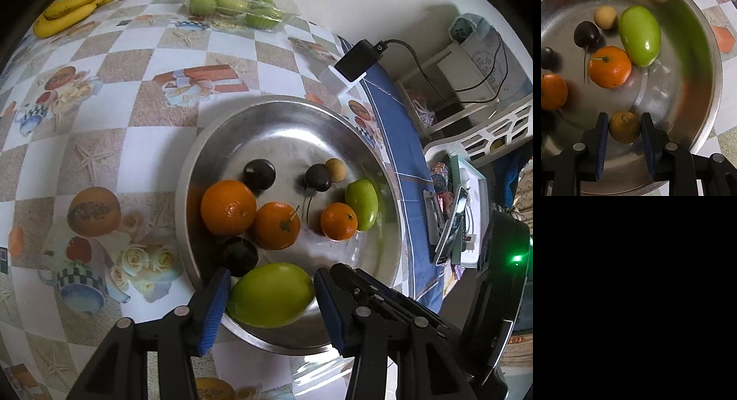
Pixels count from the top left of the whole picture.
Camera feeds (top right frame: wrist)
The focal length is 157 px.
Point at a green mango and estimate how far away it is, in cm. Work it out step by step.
Pixel: (640, 34)
Opposite edges: (622, 44), (659, 26)
Size in the image = √((659 - 622)² + (44 - 26)²) = 41 px
Real size ≈ 3.4 cm
Distance from the camera = focal length · real size / size in the image = 157 · 3.4 / 41 = 13.0 cm
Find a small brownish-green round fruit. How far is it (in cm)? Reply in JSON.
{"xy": [624, 126], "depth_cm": 11.1}
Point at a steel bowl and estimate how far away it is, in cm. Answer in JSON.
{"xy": [717, 65], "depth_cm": 10.0}
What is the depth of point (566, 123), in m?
0.152
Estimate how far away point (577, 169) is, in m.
0.065
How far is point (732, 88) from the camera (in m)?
0.121
